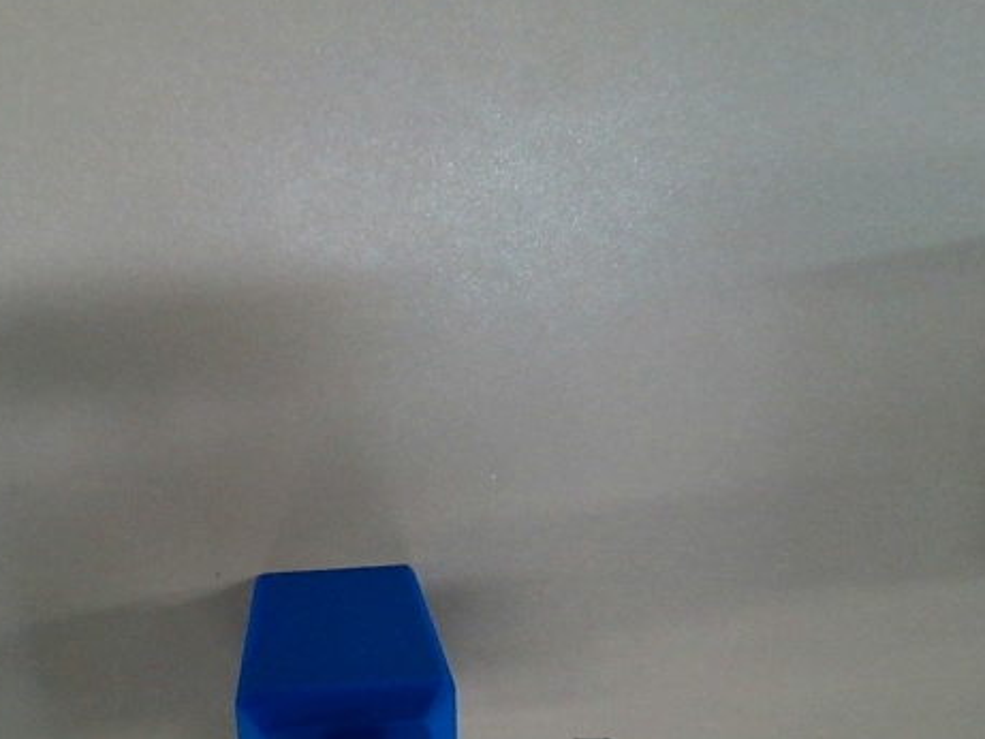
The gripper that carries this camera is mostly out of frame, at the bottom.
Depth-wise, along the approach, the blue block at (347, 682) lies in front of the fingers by 18mm.
